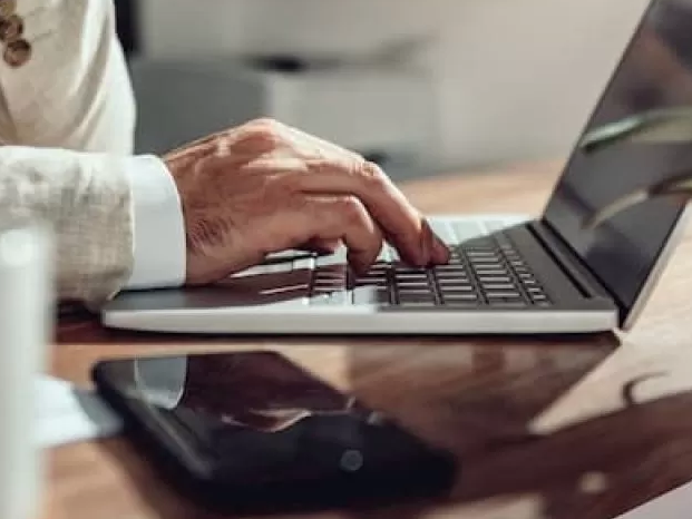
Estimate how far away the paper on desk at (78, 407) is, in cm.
44.6
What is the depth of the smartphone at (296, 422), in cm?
40.1
